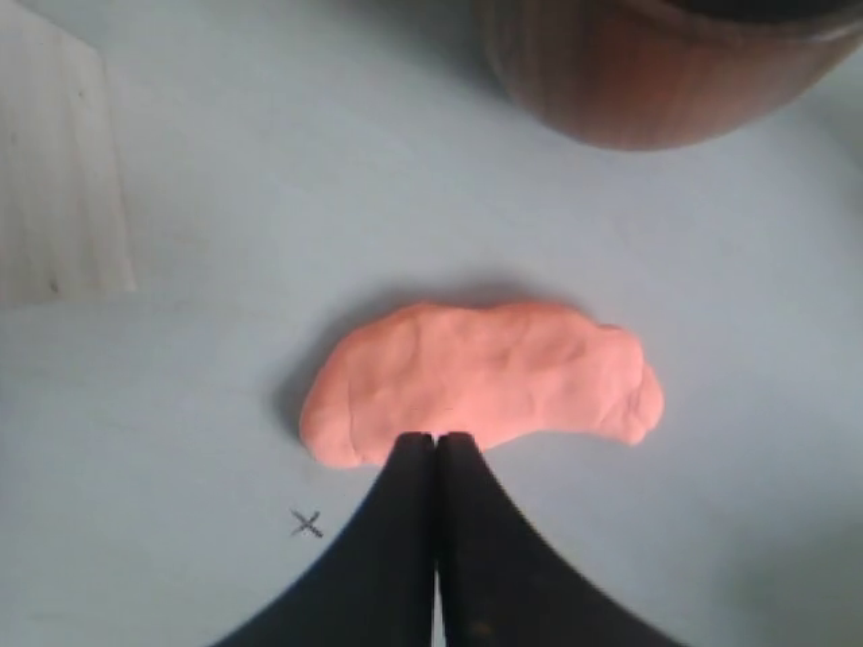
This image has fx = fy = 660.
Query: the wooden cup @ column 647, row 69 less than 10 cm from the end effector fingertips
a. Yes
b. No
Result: a
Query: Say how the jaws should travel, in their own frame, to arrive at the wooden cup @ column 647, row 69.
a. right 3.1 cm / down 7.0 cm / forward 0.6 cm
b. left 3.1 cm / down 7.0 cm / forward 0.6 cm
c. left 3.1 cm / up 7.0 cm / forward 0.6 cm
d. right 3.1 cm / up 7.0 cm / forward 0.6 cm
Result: d
